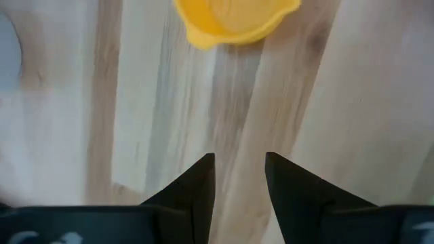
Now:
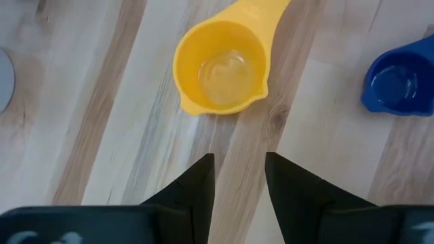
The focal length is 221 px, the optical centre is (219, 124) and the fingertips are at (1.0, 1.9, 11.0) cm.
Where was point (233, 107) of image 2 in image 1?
[255, 29]
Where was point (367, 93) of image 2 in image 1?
out of view
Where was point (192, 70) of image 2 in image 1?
out of view
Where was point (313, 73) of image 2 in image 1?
out of view
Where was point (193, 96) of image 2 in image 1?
[202, 23]
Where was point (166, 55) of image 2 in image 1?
out of view
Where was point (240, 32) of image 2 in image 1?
out of view
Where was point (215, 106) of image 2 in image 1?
[233, 32]
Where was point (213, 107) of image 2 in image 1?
[229, 34]
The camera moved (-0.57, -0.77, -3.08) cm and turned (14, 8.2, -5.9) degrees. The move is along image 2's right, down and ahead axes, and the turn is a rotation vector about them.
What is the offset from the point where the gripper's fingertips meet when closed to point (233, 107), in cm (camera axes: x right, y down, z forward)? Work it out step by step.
Match in image 1: (255, 29)
Lens distortion: small
With the camera's turn undone = (255, 29) rotated by (-14, -8.2, 5.9) degrees = (228, 91)
Parallax in y = 91 - 107 = -16 px
Pixels from centre = 91 - 124 = -33 px
Depth = (focal length * move down - pixels from centre * move ahead) / parallax = (221 * (-0.77) - (-33) * (-3.08)) / (-16) = (-170.17 - 101.64) / (-16) = -271.81 / (-16) = 17.0 cm
Right of the camera = (x - centre x) * depth / focal length = (233 - 219) * 17.0 / 221 = 1.1 cm
Down from the camera = (y - centre y) * depth / focal length = (107 - 124) * 17.0 / 221 = -1.3 cm
Offset = (right, down, depth) - fingertips = (1.1, -1.3, 17.0) - (1.0, 1.9, 11.0) = (0.1, -3.2, 6.0) cm
Between the fingers? no
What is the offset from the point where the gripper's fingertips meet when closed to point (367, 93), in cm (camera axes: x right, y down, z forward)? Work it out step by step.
Match in image 1: out of view, so can't triangulate
Estimated depth ~ 17.5 cm
Right of the camera ~ 12.0 cm
Down from the camera ~ -2.5 cm
Offset = (right, down, depth) - fingertips = (12.0, -2.5, 17.5) - (1.0, 1.9, 11.0) = (11.0, -4.4, 6.5) cm
Between the fingers? no
